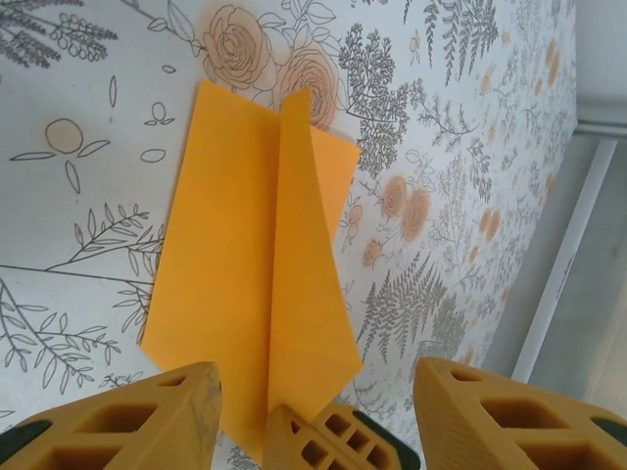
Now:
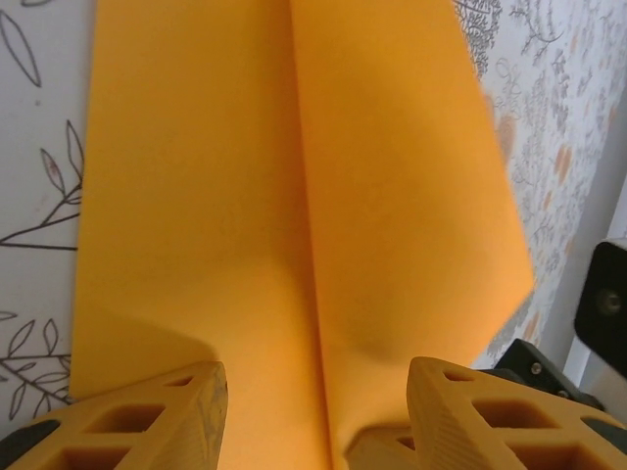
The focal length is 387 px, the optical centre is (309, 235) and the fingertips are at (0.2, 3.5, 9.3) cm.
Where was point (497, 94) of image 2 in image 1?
[408, 175]
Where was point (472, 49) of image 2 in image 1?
[380, 146]
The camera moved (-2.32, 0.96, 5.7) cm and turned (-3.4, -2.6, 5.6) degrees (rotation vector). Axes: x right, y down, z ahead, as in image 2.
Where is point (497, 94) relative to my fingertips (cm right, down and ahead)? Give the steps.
Match in image 1: (408, 175)
Lens distortion: small
Without the rotation = (408, 175) rotated by (3.4, 2.6, -5.6) degrees = (421, 140)
Parallax in x = 421 - 497 = -76 px
Pixels from centre = 421 - 309 = 112 px
Depth = (focal length * move right - pixels from centre * move ahead) / parallax = (387 * (-2.32) - 112 * 5.7) / (-76) = (-897.84 - 638.4) / (-76) = -1536.24 / (-76) = 20.2 cm
Right of the camera ~ 10.0 cm
Down from the camera ~ -7.5 cm
Offset = (right, down, depth) - fingertips = (10.0, -7.5, 20.2) - (0.2, 3.5, 9.3) = (9.8, -11.0, 10.9) cm
Between the fingers? no
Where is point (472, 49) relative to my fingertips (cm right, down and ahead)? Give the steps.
Match in image 1: (380, 146)
Lens distortion: small
Without the rotation = (380, 146) rotated by (3.4, 2.6, -5.6) degrees = (389, 113)
Parallax in x = 389 - 472 = -83 px
Pixels from centre = 389 - 309 = 80 px
Depth = (focal length * move right - pixels from centre * move ahead) / parallax = (387 * (-2.32) - 80 * 5.7) / (-83) = (-897.84 - 456) / (-83) = -1353.84 / (-83) = 16.3 cm
Right of the camera = (x - centre x) * depth / focal length = (472 - 309) * 16.3 / 387 = 6.9 cm
Down from the camera = (y - centre y) * depth / focal length = (49 - 235) * 16.3 / 387 = -7.8 cm
Offset = (right, down, depth) - fingertips = (6.9, -7.8, 16.3) - (0.2, 3.5, 9.3) = (6.7, -11.3, 7.0) cm
Between the fingers? no
